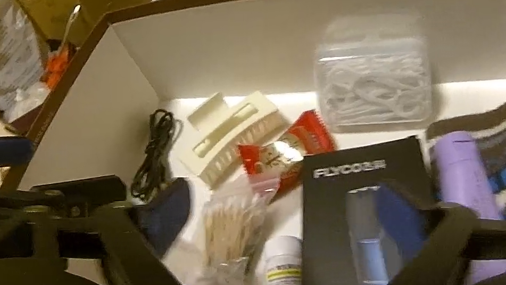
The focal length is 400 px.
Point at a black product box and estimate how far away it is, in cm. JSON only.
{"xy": [354, 172], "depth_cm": 23.7}
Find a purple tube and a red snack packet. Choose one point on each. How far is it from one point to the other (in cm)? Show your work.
Purple tube: at (464, 184), depth ≈ 21.6 cm
Red snack packet: at (307, 136), depth ≈ 29.1 cm
Difference across the image ≈ 9.3 cm
Depth difference = 29.1 - 21.6 = 7.5 cm
Total distance = √(difference across the image² + depth difference²) = √(9.3² + 7.5²) = 11.9 cm
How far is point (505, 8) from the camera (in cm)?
25.0
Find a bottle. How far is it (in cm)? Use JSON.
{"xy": [283, 251], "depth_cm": 23.7}
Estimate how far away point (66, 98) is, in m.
0.273
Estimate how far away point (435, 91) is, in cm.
31.2
